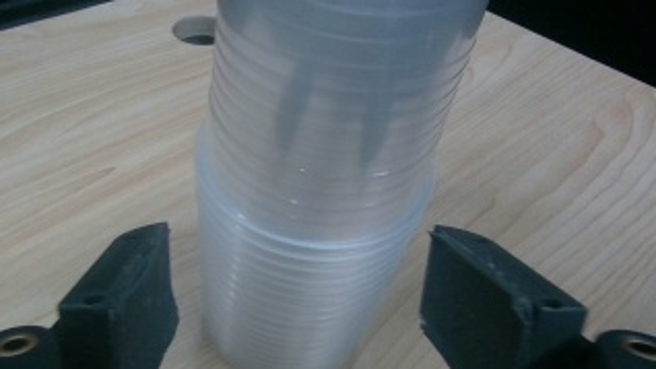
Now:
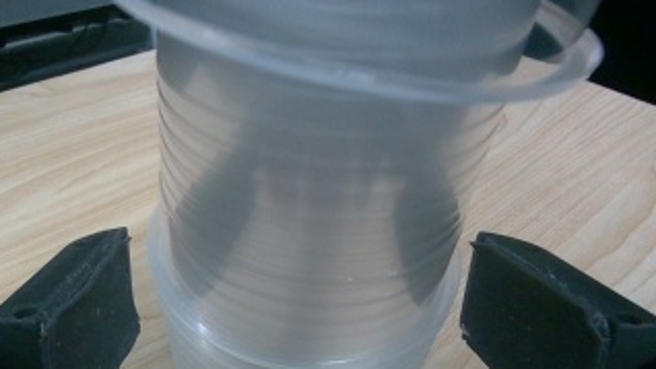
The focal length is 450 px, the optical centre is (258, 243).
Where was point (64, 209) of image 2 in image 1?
[73, 148]
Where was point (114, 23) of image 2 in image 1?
out of view
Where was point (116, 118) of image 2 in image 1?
[112, 62]
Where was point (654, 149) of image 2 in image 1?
[597, 104]
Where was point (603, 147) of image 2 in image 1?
[555, 101]
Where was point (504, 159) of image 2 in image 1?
[468, 110]
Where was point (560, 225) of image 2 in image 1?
[510, 169]
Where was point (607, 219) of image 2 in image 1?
[550, 165]
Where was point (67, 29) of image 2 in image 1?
out of view
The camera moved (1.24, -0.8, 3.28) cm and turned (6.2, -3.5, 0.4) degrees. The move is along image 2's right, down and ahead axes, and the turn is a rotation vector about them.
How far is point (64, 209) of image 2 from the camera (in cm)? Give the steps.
Match in image 1: (73, 148)
Lens distortion: small
Without the rotation = (73, 148) rotated by (-6.2, 3.5, -0.4) degrees = (107, 201)
Parallax in x = 107 - 64 = 43 px
Pixels from centre = 107 - 258 = -151 px
Depth = (focal length * move right - pixels from centre * move ahead) / parallax = (450 * 1.24 - (-151) * 3.28) / 43 = (558 - (-495.28)) / 43 = 1053.28 / 43 = 24.5 cm
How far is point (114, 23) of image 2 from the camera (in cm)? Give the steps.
Match in image 1: out of view, so can't triangulate
Depth by eye ~ 196.2 cm
